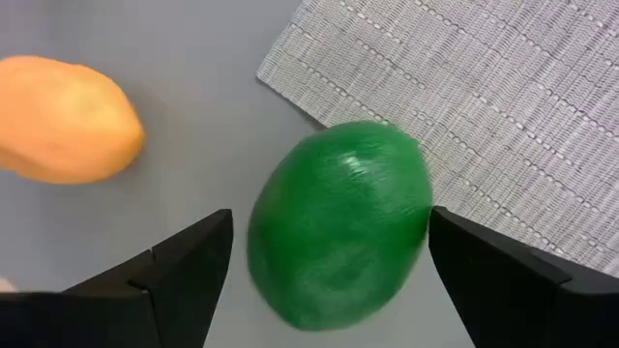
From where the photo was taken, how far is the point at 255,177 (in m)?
0.164

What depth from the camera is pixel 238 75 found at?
0.163m

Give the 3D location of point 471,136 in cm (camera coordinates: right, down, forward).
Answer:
(7.8, -1.7, 14.8)

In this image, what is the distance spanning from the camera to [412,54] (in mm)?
150

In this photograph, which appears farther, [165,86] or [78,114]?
[165,86]

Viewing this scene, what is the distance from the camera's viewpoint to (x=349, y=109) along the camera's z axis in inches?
6.12

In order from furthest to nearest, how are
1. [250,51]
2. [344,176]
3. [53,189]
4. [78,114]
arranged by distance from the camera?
[53,189]
[250,51]
[78,114]
[344,176]

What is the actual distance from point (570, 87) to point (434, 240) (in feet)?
0.350

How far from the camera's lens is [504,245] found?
7.6 cm

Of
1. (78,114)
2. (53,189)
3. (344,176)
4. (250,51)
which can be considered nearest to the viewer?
(344,176)

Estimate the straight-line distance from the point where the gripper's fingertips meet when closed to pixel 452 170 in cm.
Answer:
7.4

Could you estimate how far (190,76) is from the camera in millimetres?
166

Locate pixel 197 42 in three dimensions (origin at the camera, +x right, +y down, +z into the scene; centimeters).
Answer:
(-5.7, -6.8, 16.4)

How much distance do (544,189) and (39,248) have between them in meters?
0.276

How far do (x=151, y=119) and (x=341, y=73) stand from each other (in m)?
0.105

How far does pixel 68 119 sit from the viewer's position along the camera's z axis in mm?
130

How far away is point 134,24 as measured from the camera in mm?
169

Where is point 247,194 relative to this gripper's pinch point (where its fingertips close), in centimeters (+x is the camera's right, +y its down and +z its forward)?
(-4.2, -0.6, 5.7)

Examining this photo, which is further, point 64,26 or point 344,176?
point 64,26

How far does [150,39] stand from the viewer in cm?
16.8

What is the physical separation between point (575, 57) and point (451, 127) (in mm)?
61

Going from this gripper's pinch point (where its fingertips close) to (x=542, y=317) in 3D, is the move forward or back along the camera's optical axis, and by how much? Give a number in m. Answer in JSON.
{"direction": "back", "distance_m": 0.048}

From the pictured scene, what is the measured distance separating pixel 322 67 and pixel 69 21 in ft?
0.476

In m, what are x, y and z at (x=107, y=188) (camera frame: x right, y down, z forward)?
(-0.113, 0.010, 0.177)

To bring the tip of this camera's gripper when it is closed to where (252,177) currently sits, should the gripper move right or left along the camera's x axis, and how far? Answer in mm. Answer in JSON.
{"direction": "left", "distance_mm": 39}

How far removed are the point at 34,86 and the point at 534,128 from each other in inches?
8.55

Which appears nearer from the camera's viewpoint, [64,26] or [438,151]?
[438,151]
